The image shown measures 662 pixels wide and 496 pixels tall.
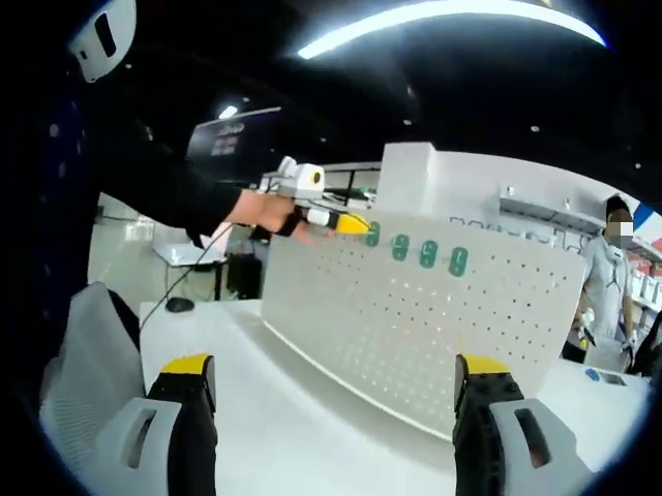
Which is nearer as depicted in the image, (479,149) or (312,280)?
(312,280)

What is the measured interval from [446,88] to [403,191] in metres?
1.50

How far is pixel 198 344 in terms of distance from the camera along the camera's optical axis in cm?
41.4

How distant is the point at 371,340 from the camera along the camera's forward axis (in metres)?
0.39

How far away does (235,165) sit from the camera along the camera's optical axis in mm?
752

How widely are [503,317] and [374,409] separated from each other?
0.954 feet

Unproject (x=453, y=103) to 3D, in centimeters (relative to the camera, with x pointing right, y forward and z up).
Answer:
(128.3, 168.3, 164.8)

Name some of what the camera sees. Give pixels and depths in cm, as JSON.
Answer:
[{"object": "pegboard", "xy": [414, 320], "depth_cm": 33.7}]

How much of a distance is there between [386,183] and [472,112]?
1581mm

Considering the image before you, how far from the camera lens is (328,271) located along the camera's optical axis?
18.43 inches

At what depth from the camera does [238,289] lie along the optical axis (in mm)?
2600

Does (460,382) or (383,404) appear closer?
(460,382)

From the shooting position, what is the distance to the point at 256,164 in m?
0.72

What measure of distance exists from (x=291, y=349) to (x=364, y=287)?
0.901 feet

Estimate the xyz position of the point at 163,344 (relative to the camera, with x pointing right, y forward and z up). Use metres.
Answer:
(-0.390, 0.356, -0.203)

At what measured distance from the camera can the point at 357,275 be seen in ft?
1.37

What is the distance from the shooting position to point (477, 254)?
27.7cm

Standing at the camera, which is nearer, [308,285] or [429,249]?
[429,249]
